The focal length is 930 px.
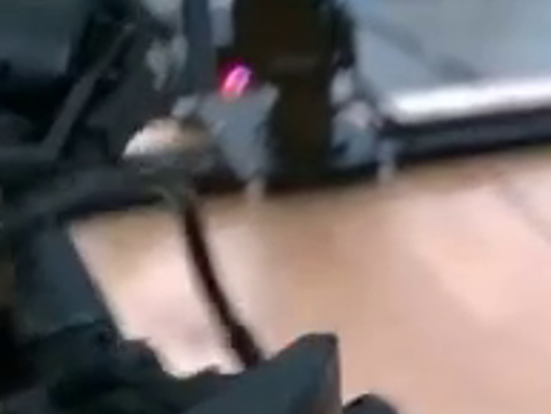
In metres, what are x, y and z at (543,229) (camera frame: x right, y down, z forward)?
(0.193, 0.016, 0.647)

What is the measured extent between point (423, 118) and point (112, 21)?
567mm

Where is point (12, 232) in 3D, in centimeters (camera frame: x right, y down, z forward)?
(-6.6, 0.7, 25.8)

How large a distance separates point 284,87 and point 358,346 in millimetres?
264

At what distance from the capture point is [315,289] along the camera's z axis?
591 millimetres

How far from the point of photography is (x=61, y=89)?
27.9cm

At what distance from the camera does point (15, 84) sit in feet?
0.92

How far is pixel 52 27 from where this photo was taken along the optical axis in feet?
0.94

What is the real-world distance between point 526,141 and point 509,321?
299mm

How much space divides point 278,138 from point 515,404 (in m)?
0.34

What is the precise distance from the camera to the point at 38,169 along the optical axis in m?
0.27

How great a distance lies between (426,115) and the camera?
2.769 ft

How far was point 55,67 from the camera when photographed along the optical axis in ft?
0.91

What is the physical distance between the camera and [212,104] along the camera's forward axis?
84.8 cm

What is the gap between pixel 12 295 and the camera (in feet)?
0.89

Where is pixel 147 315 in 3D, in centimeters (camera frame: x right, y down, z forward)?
(-7.3, 6.4, 57.6)

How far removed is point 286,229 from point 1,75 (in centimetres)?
40.7
